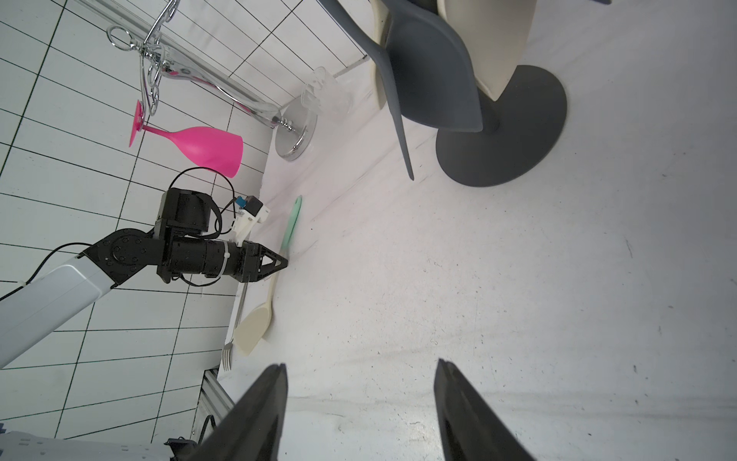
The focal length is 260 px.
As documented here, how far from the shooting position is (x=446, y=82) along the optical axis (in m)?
0.206

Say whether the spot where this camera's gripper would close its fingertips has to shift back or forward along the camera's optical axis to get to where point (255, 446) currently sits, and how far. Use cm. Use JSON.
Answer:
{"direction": "back", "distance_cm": 2.5}

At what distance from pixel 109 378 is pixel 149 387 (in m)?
0.085

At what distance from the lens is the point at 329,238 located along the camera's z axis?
47.2 centimetres

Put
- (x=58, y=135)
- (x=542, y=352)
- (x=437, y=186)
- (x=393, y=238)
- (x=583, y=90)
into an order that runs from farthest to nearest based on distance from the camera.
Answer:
(x=58, y=135), (x=393, y=238), (x=437, y=186), (x=583, y=90), (x=542, y=352)

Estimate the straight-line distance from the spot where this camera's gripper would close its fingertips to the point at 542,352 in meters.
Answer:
0.221

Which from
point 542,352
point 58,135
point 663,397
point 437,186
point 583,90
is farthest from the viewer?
point 58,135

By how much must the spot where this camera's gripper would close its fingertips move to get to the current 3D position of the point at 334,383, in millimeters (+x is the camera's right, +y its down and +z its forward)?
(-36, 165, 293)

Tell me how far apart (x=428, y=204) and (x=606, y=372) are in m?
0.223

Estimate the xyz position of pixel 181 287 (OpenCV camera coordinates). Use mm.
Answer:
(-457, 139, 667)

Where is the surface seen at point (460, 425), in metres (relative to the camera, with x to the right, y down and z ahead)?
(0.029, 0.052, 0.073)

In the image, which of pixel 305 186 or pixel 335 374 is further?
pixel 305 186

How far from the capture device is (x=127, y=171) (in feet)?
1.938

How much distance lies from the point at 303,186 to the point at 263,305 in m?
0.258

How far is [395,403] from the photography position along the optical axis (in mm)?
315

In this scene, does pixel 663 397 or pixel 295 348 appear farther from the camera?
pixel 295 348

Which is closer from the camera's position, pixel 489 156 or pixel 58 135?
pixel 489 156

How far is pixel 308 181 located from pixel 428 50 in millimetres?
404

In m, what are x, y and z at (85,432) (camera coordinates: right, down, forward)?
(-0.583, 0.403, 0.549)

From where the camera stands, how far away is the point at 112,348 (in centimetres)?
57.4

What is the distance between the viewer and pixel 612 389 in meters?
0.198

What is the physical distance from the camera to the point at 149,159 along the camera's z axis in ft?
2.029

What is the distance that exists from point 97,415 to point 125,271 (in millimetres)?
449

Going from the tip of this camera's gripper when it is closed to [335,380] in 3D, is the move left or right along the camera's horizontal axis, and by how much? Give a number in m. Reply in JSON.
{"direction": "left", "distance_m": 0.035}

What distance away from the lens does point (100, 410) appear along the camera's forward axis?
1.851 ft

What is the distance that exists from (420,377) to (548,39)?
0.385 metres

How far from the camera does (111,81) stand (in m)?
0.571
